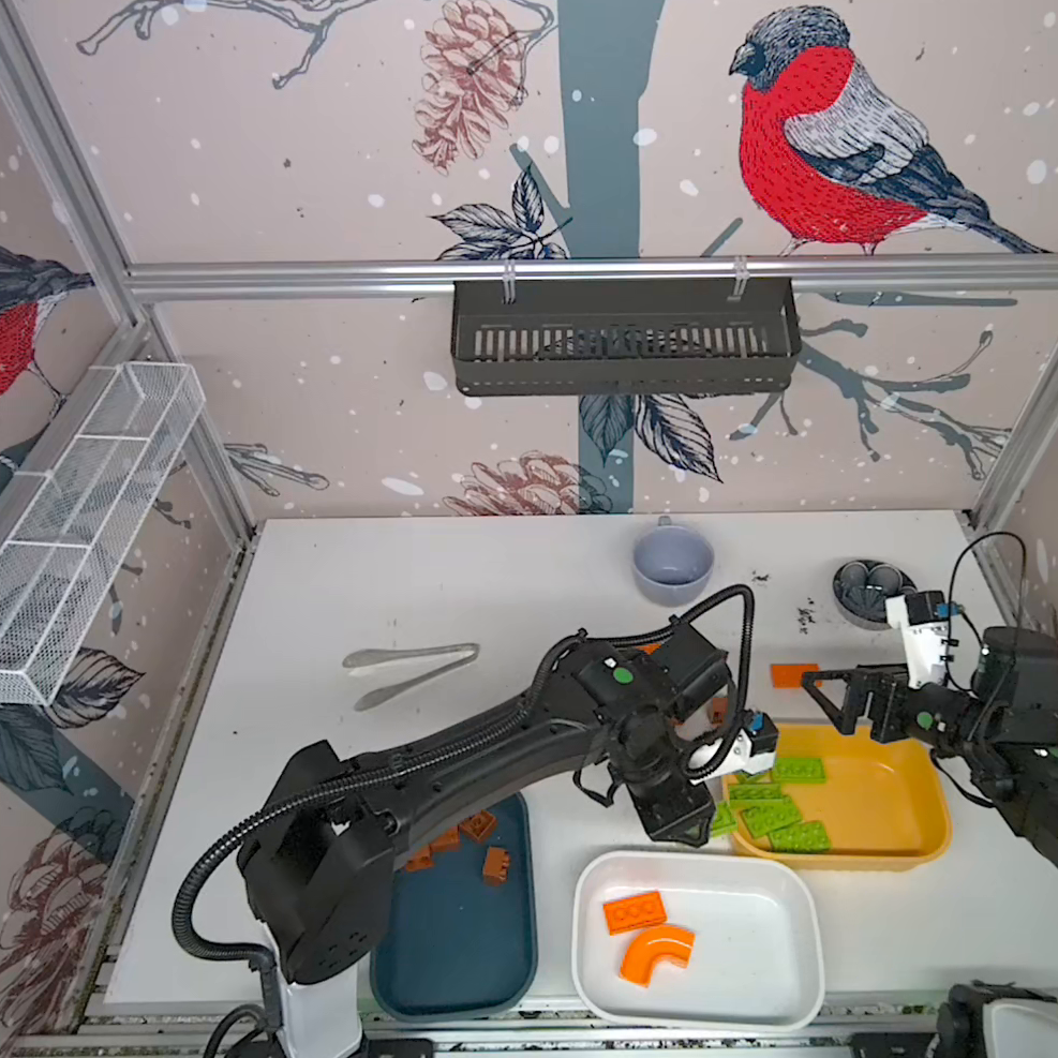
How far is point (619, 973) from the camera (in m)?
0.801
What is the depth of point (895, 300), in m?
1.022
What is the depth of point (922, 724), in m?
0.736
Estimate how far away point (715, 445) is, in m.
1.206
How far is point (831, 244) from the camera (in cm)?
97.2
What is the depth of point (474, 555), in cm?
125.6
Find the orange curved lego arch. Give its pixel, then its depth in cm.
(671, 942), 82.8 cm
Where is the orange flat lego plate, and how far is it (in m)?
(643, 908), 0.844 m
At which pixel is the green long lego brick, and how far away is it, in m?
(811, 834), 0.898 m
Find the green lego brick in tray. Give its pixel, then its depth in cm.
(762, 822), 90.4 cm
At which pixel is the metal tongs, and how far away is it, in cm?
(471, 650), 108.6 cm
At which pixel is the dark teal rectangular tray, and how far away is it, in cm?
(447, 941), 81.7 cm
